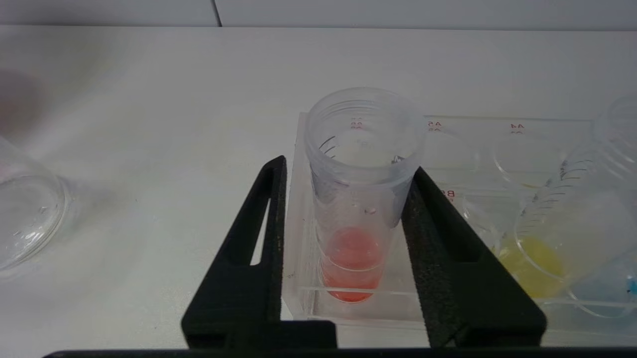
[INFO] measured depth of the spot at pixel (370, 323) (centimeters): 17.0
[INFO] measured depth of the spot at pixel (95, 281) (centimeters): 18.7
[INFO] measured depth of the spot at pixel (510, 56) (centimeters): 27.8
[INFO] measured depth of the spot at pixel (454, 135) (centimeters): 23.4
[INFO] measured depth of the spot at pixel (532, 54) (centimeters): 27.9
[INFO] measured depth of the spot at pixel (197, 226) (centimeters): 20.3
